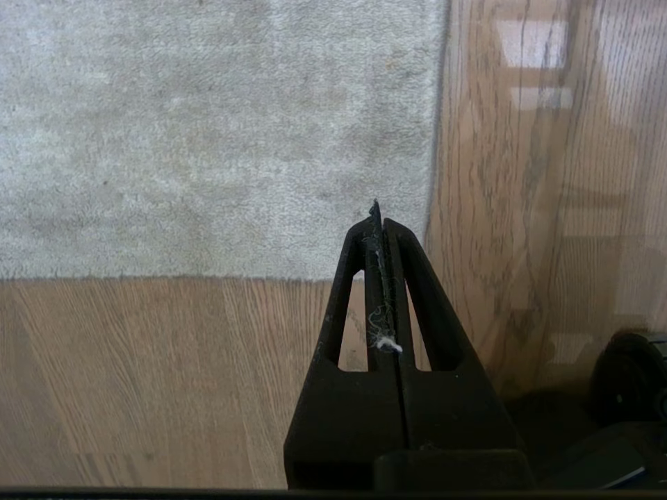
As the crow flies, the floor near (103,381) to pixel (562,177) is 61.0 cm.
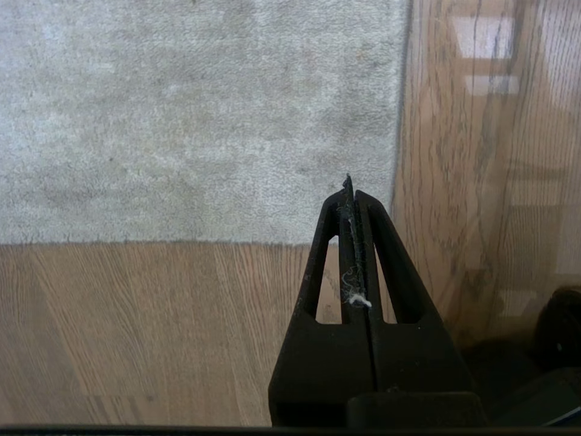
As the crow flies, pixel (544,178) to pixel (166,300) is 52.4 cm.
